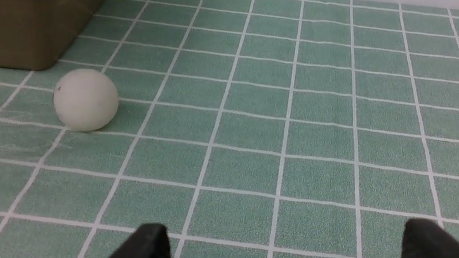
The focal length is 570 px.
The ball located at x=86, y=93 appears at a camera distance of 35.7 centimeters.
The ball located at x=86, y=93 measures 3.9 centimeters across.
